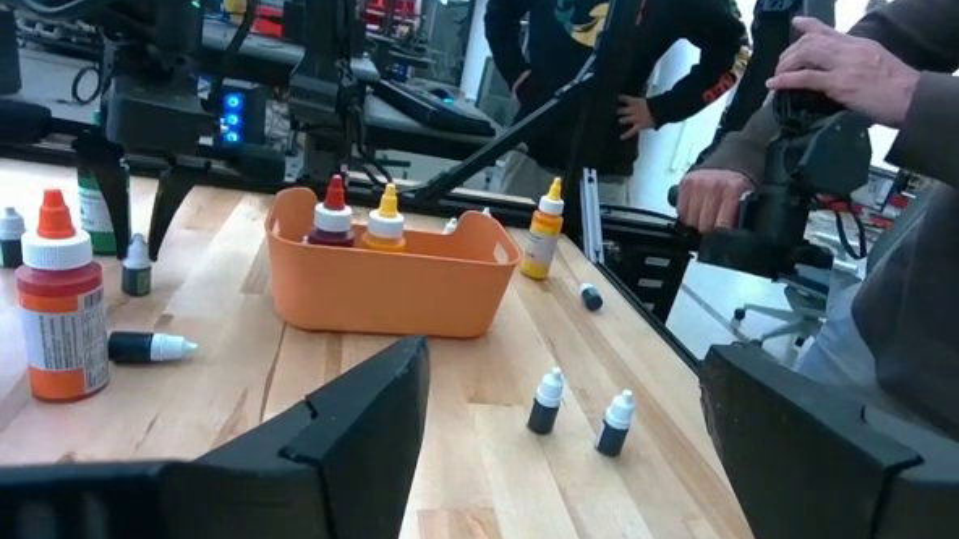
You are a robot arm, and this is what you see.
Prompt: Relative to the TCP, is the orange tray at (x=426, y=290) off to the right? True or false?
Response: false

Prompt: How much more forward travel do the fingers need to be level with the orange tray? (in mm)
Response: The forward offset of the orange tray from the gripper's fingertips along the gripper's pointing direction is 305 mm.

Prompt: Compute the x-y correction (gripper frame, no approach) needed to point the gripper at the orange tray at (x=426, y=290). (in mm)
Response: To center the orange tray at (x=426, y=290) on the tool axis, the gripper moves 91 mm to the left and 110 mm down.

